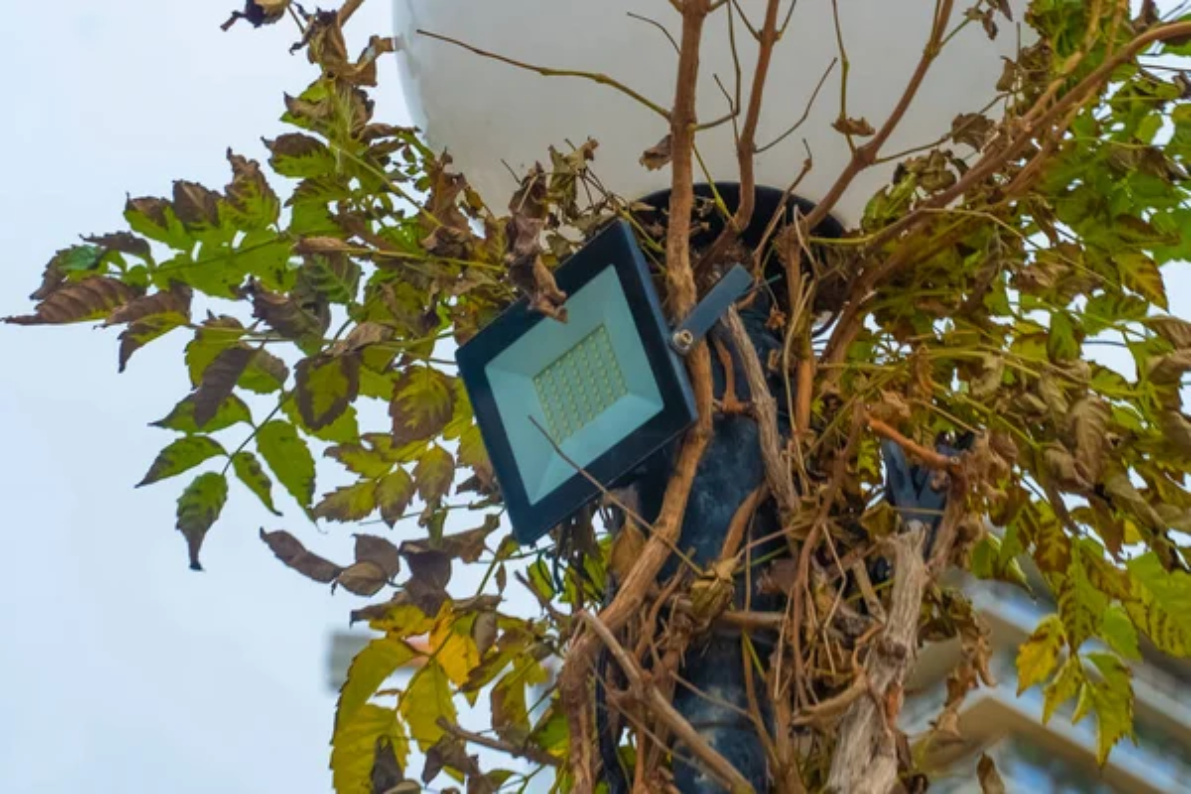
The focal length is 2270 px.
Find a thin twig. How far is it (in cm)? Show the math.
Location: (556, 72)
Endpoints: (419, 32), (669, 114)
Span in the image = sqrt((669 - 419)**2 + (114 - 32)**2) = 263 px
Physical span ~ 21.3 cm
Depth = focal length * physical span / span in the image = 2270 * 21.3 / 263 = 183.8 cm
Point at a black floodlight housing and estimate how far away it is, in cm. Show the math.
Location: (578, 388)
Endpoints: (515, 534), (634, 241)
Span in the image = sqrt((634 - 515)**2 + (534 - 241)**2) = 316 px
Physical span ~ 25.3 cm
Depth = focal length * physical span / span in the image = 2270 * 25.3 / 316 = 181.7 cm
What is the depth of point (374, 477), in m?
2.210
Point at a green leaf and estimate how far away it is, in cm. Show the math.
Location: (1110, 703)
Endpoints: (1102, 765), (1110, 656)
Span in the image = sqrt((1110 - 1102)**2 + (765 - 656)**2) = 109 px
Physical span ~ 10.1 cm
Depth = focal length * physical span / span in the image = 2270 * 10.1 / 109 = 210.3 cm
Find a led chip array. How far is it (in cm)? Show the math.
Location: (580, 386)
Endpoints: (550, 435), (610, 338)
Span in the image = sqrt((610 - 550)**2 + (435 - 338)**2) = 114 px
Physical span ~ 9.1 cm
Depth = focal length * physical span / span in the image = 2270 * 9.1 / 114 = 181.2 cm
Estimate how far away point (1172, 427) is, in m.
1.845
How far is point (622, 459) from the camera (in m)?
1.767
